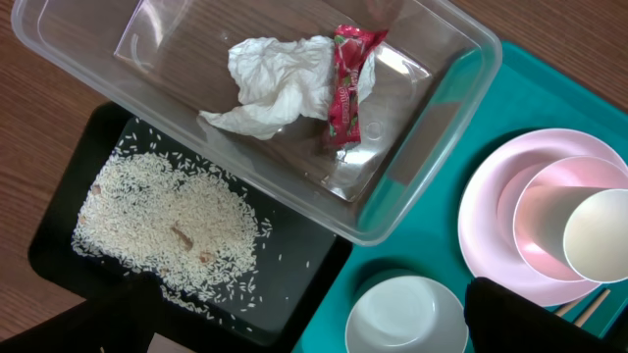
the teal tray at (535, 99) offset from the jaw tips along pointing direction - 26.0 cm
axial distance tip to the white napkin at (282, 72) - 22.8 cm
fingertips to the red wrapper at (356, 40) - 25.9 cm
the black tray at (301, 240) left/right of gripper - left
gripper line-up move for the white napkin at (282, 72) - 3.0 cm to the left, 3.2 cm up
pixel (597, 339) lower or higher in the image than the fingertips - lower
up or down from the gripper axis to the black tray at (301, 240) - down
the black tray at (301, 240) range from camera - 34.3 cm
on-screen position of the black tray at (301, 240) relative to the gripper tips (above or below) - above
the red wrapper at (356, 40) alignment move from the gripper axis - 3.8 cm to the right, 5.7 cm up
